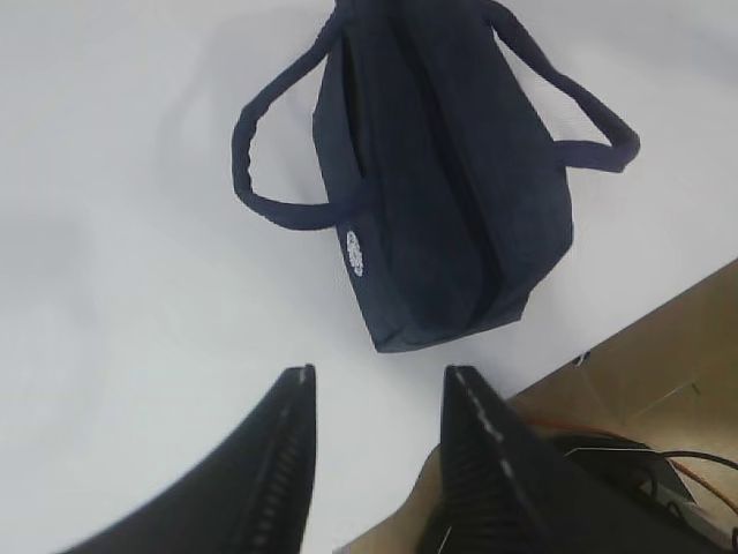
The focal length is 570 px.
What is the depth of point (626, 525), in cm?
6.6
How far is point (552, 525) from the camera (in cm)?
6.6
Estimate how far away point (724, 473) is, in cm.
113.5
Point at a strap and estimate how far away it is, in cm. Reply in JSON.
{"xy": [590, 155], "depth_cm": 32.0}
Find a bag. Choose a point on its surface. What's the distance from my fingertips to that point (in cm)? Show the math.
Where the fingertips would meet: pixel (379, 407), depth ≈ 12.0 cm
Bag: pixel (444, 166), depth ≈ 30.4 cm
Forward = object depth - fingertip depth = 30.4 - 12.0 = 18.4 cm
Right of the fingertips ≈ 3.8 cm
Down from the fingertips ≈ -8.1 cm
Straight-line distance = √(forward² + right² + down²) = √(18.4² + 3.8² + (-8.1)²) = 20.5 cm
